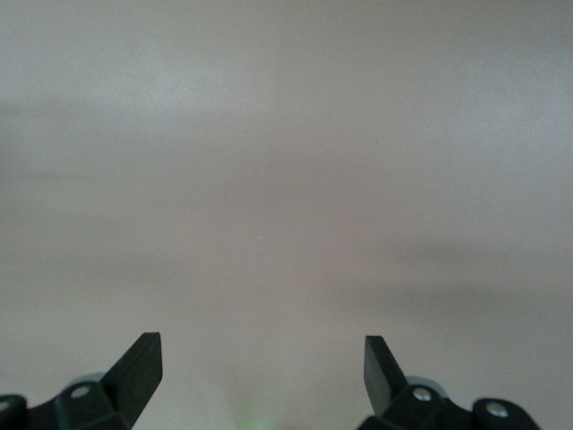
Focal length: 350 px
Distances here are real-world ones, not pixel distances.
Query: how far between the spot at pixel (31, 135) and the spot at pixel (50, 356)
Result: about 407 mm
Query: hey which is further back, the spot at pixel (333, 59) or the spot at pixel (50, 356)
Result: the spot at pixel (50, 356)
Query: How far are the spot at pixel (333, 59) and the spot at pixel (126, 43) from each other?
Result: about 321 mm
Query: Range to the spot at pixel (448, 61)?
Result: about 507 mm
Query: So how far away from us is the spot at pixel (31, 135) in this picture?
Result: about 570 mm
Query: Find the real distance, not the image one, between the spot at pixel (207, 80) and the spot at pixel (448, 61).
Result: about 363 mm
